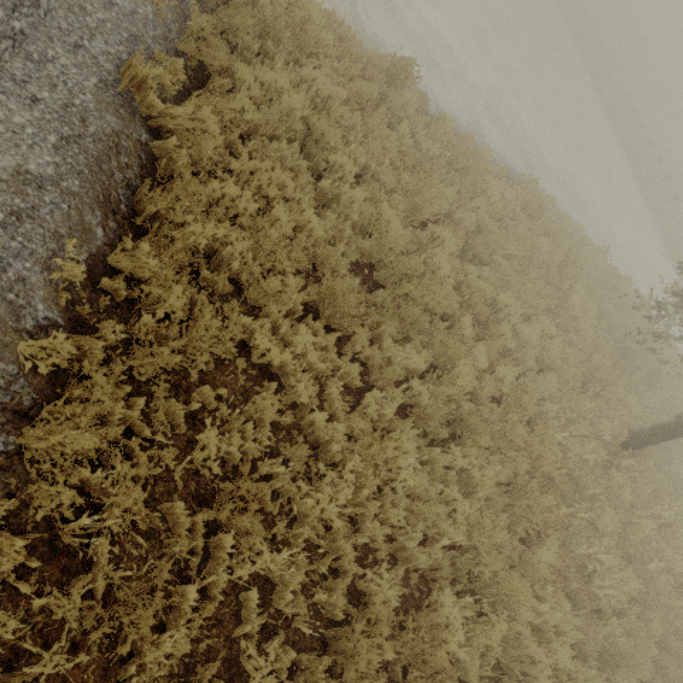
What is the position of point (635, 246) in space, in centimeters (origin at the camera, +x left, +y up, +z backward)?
(-1401, 452, -2353)

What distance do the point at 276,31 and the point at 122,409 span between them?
680 centimetres

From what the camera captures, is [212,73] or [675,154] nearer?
[212,73]

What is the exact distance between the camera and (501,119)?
16.6 metres

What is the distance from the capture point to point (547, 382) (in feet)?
30.0

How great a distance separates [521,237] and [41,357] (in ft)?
32.3

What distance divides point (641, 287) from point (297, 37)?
58.8 feet

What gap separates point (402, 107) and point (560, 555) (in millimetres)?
9137

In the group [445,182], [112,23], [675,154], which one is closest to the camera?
[112,23]

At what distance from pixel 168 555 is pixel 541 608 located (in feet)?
16.5

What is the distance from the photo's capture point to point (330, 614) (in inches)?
171

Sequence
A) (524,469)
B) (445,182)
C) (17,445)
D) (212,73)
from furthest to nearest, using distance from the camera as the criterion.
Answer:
(445,182)
(524,469)
(212,73)
(17,445)

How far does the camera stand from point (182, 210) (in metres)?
4.56

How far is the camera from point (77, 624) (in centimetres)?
279

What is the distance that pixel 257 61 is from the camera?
693cm

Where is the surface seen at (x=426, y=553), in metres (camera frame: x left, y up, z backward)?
(-0.97, -2.48, -5.34)

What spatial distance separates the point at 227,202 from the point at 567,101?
1184 inches

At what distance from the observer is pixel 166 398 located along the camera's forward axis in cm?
417

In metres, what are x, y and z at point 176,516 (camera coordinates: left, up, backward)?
(1.38, -1.46, -3.61)

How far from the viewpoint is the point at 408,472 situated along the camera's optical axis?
529 cm

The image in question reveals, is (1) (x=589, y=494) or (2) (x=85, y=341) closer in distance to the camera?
(2) (x=85, y=341)

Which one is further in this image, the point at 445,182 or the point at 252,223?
the point at 445,182
